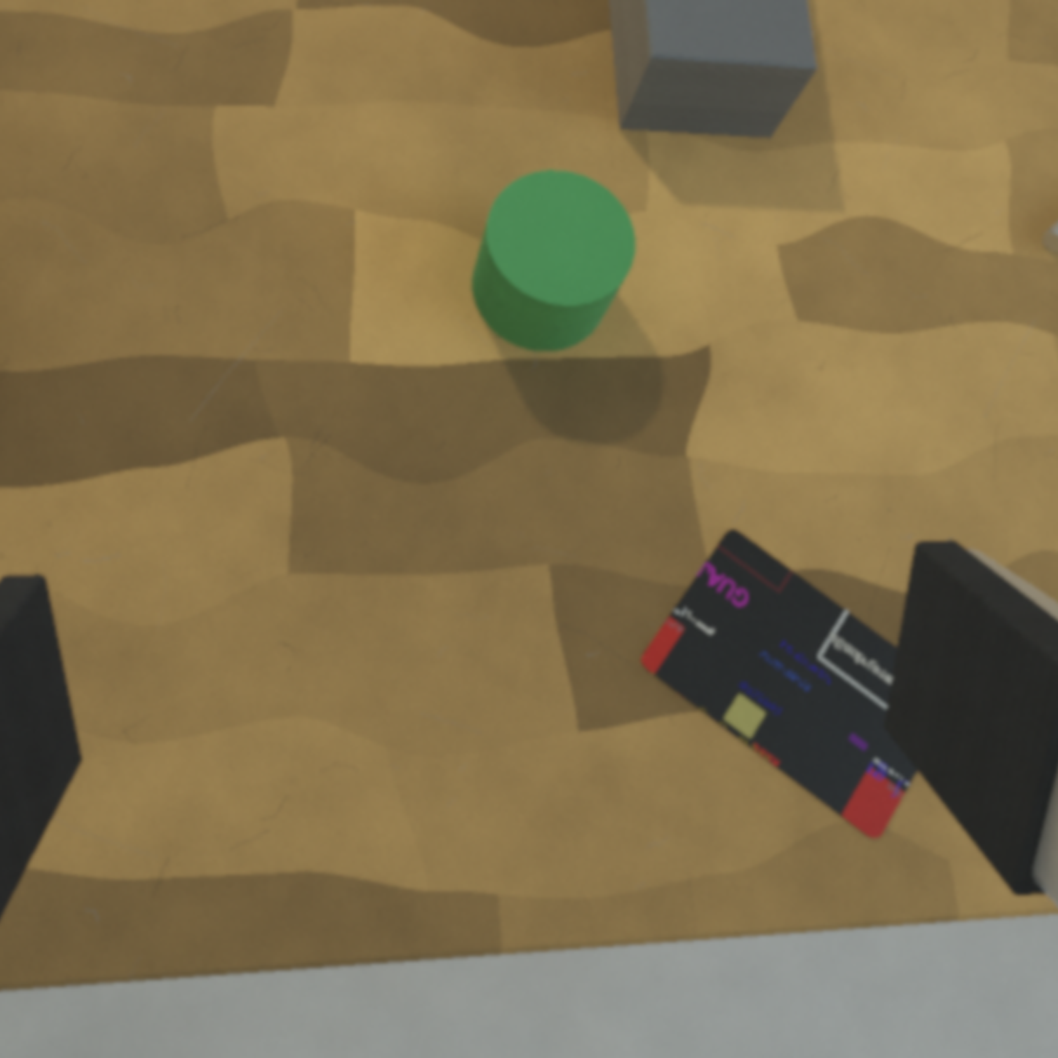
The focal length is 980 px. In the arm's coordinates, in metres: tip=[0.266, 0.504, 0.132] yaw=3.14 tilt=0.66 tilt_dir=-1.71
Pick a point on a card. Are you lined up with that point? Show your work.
Card: pixel (788, 678)
Spot straight below the gripper: (395, 735)
Error right in the picture ≈ 0.119 m
Error up in the picture ≈ 0.013 m
Picture right, in the arm's axes = (cos(yaw), sin(yaw)) = (cos(3.14), sin(3.14)) = (-1.000, 0.002)
Picture up, in the arm's axes = (-sin(yaw), cos(yaw)) = (-0.002, -1.000)
Move = error right · picture right + error up · picture up = 0.119 · (-1.000, 0.002) + 0.013 · (-0.002, -1.000) = (-0.119, -0.013) m
Goal = tip + move = (0.266, 0.504) + (-0.119, -0.013) = (0.147, 0.491) m
Length of the move = √((-0.119)² + (-0.013)²) = 0.120 m
Lined up (within 0.02 m)? 0.120 ≥ 0.02, so no
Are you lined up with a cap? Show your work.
Cap: pixel (551, 259)
Spot straight below the gripper: (395, 735)
Error right in the picture ≈ 0.047 m
Error up in the picture ≈ 0.134 m
Picture right, in the arm's axes = (cos(yaw), sin(yaw)) = (cos(3.14), sin(3.14)) = (-1.000, 0.002)
Picture up, in the arm's axes = (-sin(yaw), cos(yaw)) = (-0.002, -1.000)
Move = error right · picture right + error up · picture up = 0.047 · (-1.000, 0.002) + 0.134 · (-0.002, -1.000) = (-0.047, -0.134) m
Goal = tip + move = (0.266, 0.504) + (-0.047, -0.134) = (0.219, 0.370) m
Length of the move = √((-0.047)² + (-0.134)²) = 0.142 m
Lined up (within 0.02 m)? 0.142 ≥ 0.02, so no
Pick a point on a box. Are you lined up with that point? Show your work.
Box: pixel (708, 45)
Spot straight below the gripper: (395, 735)
Error right in the picture ≈ 0.103 m
Error up in the picture ≈ 0.208 m
Picture right, in the arm's axes = (cos(yaw), sin(yaw)) = (cos(3.14), sin(3.14)) = (-1.000, 0.002)
Picture up, in the arm's axes = (-sin(yaw), cos(yaw)) = (-0.002, -1.000)
Move = error right · picture right + error up · picture up = 0.103 · (-1.000, 0.002) + 0.208 · (-0.002, -1.000) = (-0.103, -0.208) m
Goal = tip + move = (0.266, 0.504) + (-0.103, -0.208) = (0.163, 0.296) m
Length of the move = √((-0.103)² + (-0.208)²) = 0.232 m
Lined up (within 0.02 m)? 0.232 ≥ 0.02, so no
